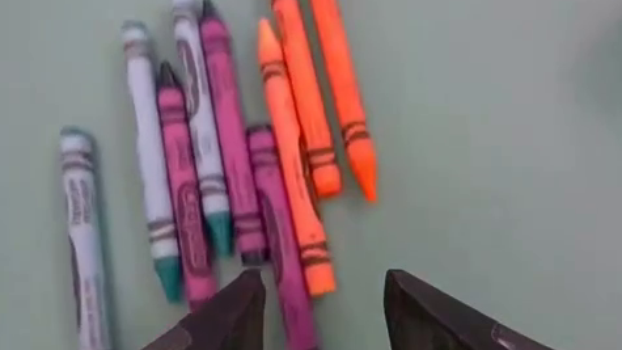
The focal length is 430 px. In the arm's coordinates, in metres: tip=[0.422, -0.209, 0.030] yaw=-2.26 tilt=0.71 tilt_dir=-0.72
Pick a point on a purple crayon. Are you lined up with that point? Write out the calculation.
Purple crayon: pixel (292, 292)
Where the gripper would land, going straight down: (319, 301)
Error right in the image ≈ -0.008 m
Error up in the image ≈ 0.002 m
Image right, in the arm's axes = (cos(yaw), sin(yaw)) = (cos(-2.26), sin(-2.26)) = (-0.636, -0.772)
Image up, in the arm's axes = (-sin(yaw), cos(yaw)) = (0.772, -0.636)
Move = error right × image right + error up × image up = -0.008 × (-0.636, -0.772) + 0.002 × (0.772, -0.636) = (0.007, 0.005) m
New position = tip + move = (0.422, -0.209) + (0.007, 0.005) = (0.429, -0.204) m
Distance to move = √(0.007² + 0.005²) = 0.009 m
Lined up (within 0.02 m)? 0.009 < 0.02, so yes
